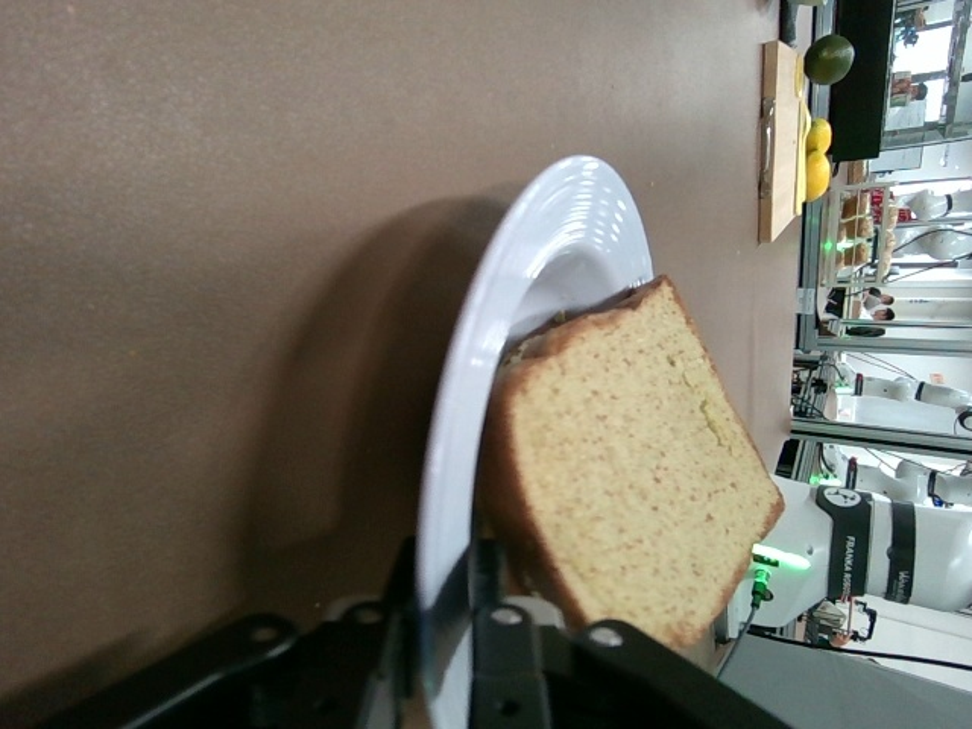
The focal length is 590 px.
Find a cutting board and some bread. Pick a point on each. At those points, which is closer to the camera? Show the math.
Cutting board: pixel (784, 120), depth: about 75.1 cm
Bread: pixel (629, 497), depth: about 18.8 cm
Depths: 18.8 < 75.1
Answer: bread
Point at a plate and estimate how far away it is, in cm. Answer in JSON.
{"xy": [568, 246], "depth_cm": 19.0}
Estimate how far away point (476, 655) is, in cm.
10.4
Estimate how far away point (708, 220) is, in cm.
51.7
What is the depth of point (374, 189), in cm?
17.0
